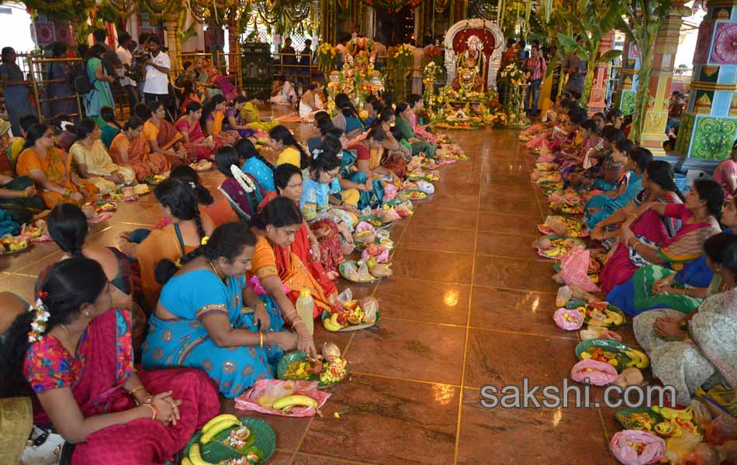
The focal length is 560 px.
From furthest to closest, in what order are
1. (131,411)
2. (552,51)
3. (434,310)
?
(552,51)
(434,310)
(131,411)

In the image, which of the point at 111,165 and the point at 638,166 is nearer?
the point at 638,166

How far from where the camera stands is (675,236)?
3.46m

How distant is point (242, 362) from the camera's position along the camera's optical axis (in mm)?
2730

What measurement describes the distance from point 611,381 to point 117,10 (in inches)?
438

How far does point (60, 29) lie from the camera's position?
10.8 metres

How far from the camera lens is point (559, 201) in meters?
5.93

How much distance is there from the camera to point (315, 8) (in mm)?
17859

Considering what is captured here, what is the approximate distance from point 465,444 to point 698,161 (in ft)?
17.9

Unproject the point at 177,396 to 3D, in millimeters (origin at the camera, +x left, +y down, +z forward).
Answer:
(832, 714, 2447)

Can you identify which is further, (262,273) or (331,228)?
(331,228)

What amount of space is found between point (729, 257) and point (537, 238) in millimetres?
2507

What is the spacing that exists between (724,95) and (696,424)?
16.5ft

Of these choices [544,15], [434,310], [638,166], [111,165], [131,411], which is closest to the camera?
[131,411]

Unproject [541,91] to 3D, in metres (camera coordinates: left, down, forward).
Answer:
(-4.07, -3.30, 13.19)

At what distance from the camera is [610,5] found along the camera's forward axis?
688cm

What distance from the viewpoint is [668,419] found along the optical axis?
2.57 m

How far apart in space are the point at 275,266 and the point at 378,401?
925mm

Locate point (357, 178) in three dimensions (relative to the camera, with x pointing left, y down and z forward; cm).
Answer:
(11, -54, 564)

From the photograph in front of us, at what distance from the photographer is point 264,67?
15289 millimetres

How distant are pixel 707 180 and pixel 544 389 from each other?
5.33 feet

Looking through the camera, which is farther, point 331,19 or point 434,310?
point 331,19

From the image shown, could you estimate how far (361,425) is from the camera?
2602 millimetres
